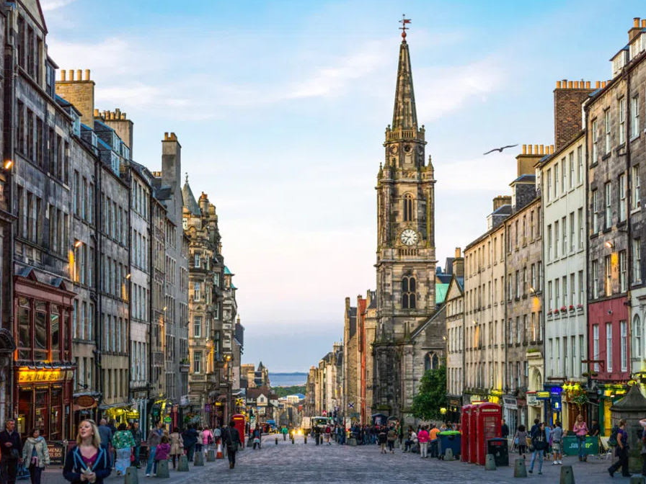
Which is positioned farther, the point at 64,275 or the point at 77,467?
the point at 64,275

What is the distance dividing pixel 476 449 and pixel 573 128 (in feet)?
76.5

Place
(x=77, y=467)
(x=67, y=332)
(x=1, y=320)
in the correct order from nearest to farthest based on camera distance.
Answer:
1. (x=77, y=467)
2. (x=1, y=320)
3. (x=67, y=332)

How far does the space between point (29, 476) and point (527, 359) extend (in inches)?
1495

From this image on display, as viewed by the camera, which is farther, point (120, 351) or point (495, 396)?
point (495, 396)

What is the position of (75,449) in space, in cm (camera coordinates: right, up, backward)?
(-320, -268, -1445)

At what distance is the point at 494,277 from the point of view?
246ft

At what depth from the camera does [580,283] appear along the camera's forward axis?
2085 inches

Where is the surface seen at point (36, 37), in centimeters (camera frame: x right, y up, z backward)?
(-981, 700, -3832)

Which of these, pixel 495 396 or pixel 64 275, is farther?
pixel 495 396

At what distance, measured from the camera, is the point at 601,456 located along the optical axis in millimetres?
42924

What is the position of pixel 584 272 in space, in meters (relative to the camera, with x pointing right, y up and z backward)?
(12.21, -1.43, -52.20)

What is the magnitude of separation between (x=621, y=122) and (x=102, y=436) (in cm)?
2628

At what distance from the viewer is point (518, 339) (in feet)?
220

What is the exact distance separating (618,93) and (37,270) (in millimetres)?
24327

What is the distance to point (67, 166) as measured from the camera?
43010 millimetres

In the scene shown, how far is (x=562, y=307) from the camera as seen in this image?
56294 millimetres

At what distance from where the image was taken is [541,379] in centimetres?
6045

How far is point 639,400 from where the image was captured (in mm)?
32743

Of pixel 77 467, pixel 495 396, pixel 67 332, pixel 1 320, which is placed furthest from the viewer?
pixel 495 396

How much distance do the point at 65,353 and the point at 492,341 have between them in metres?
40.4

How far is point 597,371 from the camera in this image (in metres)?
49.4

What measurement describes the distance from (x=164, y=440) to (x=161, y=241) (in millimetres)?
38352
